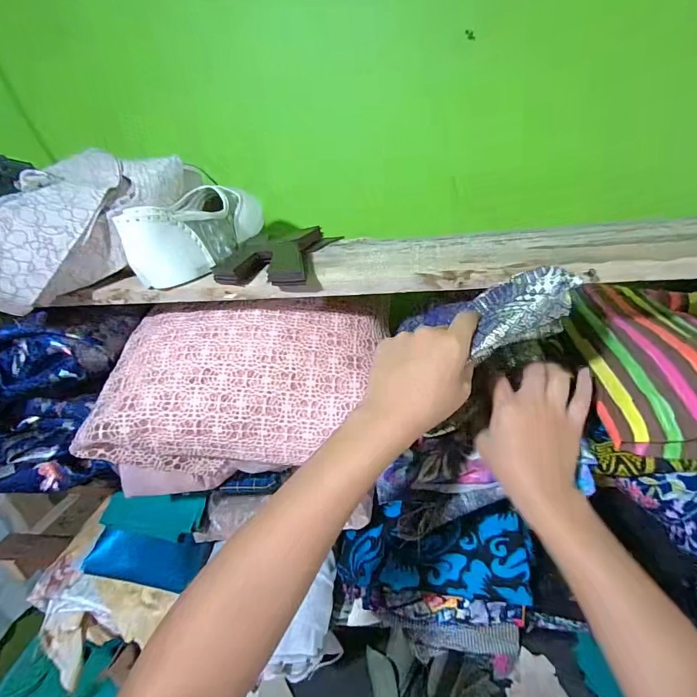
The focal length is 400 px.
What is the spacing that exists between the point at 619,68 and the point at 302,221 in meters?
0.574

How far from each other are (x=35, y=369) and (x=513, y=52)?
88.5 cm

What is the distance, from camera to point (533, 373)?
1.190ft

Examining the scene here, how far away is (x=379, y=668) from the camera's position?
2.253ft

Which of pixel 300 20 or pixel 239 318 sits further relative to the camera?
pixel 300 20

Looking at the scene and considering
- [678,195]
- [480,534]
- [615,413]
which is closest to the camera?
[615,413]

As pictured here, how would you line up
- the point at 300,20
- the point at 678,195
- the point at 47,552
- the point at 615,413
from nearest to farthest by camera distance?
the point at 615,413
the point at 678,195
the point at 300,20
the point at 47,552

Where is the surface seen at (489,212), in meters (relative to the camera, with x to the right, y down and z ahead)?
(0.280, -0.273, 0.792)

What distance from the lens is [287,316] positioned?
0.430 m

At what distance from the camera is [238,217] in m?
0.517

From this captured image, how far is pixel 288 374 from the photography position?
39.5 cm

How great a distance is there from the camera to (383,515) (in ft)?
1.703

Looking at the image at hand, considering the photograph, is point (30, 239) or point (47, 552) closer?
point (30, 239)

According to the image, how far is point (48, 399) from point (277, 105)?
1.942 ft

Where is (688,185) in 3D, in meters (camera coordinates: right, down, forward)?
(0.504, -0.242, 0.590)

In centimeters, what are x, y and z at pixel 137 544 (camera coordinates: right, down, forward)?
(-27.9, 25.9, 52.6)

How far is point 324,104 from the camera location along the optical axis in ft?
2.413

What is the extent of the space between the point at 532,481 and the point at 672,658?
119 mm

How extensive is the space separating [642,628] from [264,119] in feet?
2.625

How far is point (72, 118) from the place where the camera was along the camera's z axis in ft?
2.553

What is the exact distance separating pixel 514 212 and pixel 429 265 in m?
0.498

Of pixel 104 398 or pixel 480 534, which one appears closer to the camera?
pixel 104 398

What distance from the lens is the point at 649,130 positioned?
61.8 centimetres
